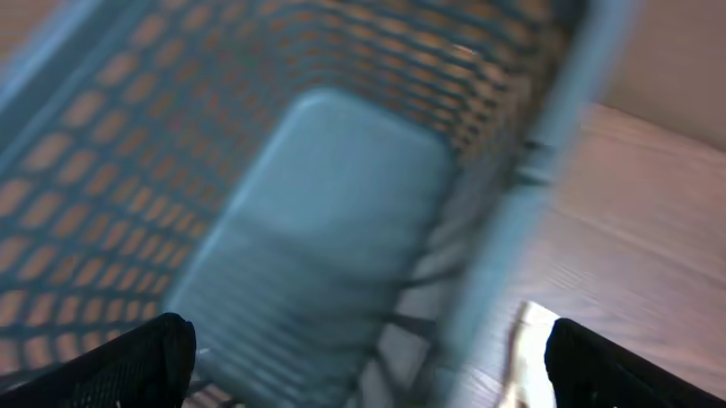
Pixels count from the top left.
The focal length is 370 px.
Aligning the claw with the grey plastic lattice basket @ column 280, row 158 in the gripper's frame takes 102 millimetres to the left and 74 millimetres down.
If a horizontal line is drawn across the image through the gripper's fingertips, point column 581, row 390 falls below it.
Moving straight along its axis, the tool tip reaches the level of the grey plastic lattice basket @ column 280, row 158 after 358 millimetres.
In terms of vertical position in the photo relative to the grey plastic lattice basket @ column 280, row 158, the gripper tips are further down.
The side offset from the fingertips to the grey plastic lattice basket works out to 102 millimetres to the left.
